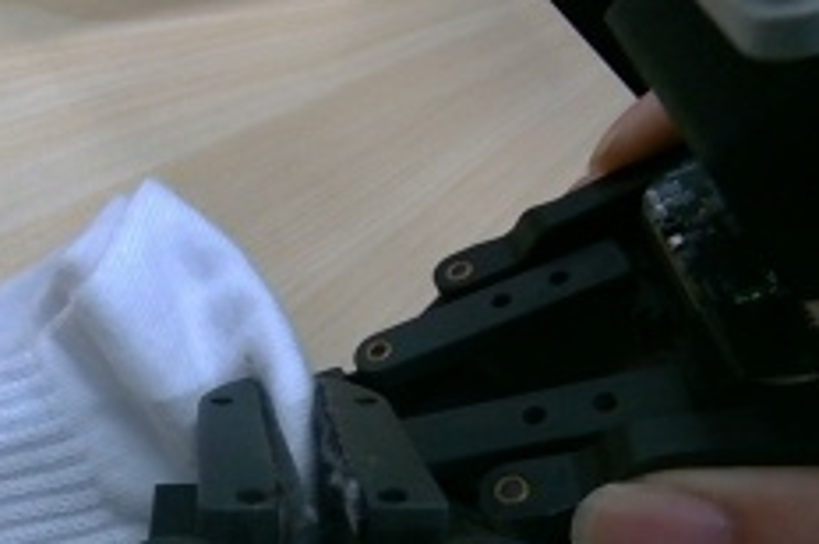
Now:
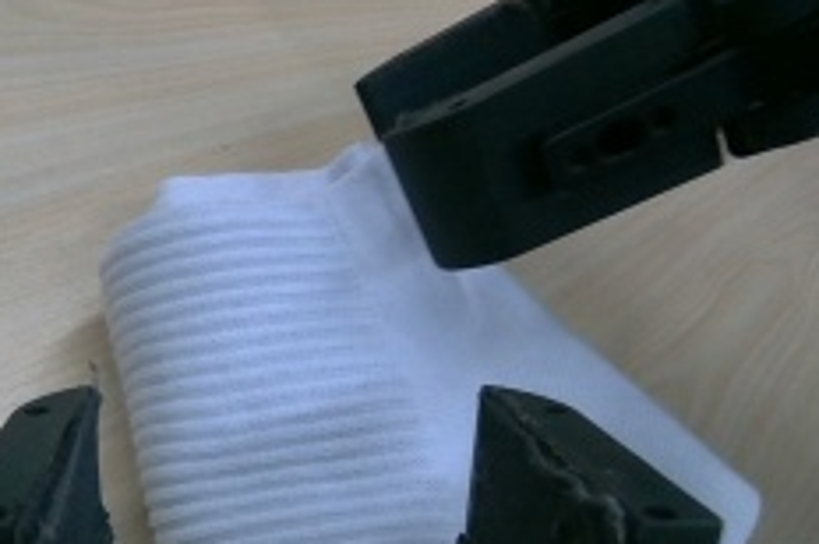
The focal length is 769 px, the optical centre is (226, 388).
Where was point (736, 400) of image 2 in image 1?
hidden
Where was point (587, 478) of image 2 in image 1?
on the gripper
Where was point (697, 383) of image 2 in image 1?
hidden
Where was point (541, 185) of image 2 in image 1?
moved
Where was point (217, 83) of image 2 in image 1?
out of view
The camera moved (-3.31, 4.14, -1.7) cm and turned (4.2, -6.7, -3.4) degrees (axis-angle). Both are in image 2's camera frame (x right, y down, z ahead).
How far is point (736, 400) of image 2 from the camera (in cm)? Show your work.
Same point in image 1: hidden, so can't triangulate
Depth by eye ≈ 25.2 cm
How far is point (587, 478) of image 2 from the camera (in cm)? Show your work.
Same point in image 1: it moves with the camera, so can't triangulate
Depth by eye ≈ 7.5 cm
